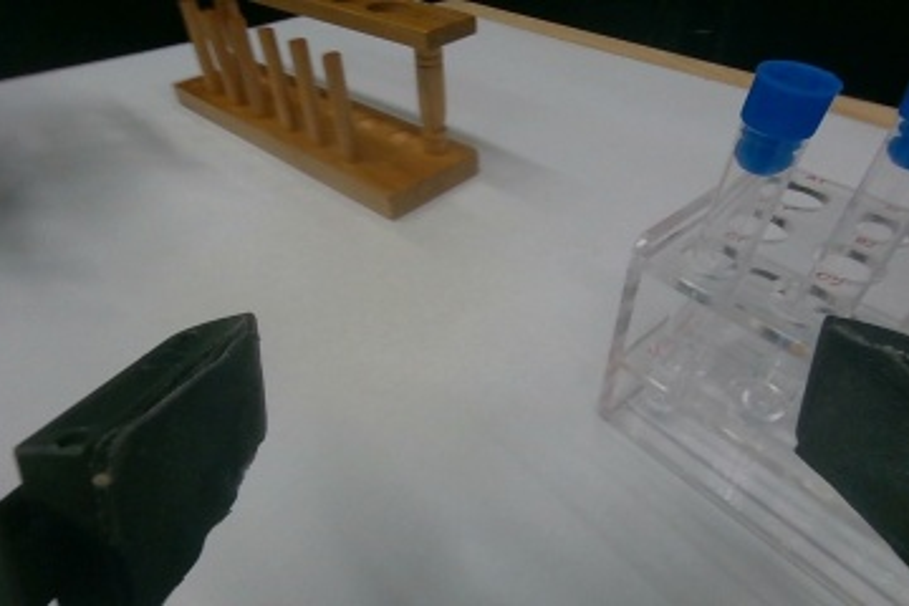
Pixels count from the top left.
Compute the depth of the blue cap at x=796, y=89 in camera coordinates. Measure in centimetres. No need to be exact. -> 11 cm.
